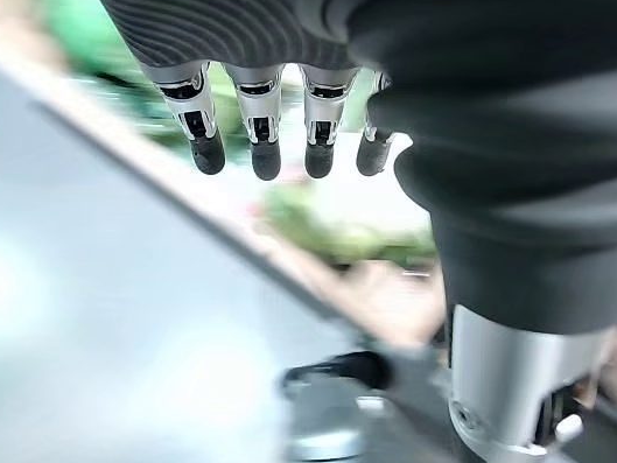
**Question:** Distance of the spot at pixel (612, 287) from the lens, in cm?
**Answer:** 6.5 centimetres, roughly.

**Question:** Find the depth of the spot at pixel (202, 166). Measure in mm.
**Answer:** Roughly 159 millimetres from the viewpoint.

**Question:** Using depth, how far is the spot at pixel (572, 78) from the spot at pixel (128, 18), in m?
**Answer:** Close to 0.081 metres.

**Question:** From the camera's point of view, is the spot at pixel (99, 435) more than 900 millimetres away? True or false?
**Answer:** false

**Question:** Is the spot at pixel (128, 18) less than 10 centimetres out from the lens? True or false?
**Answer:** true

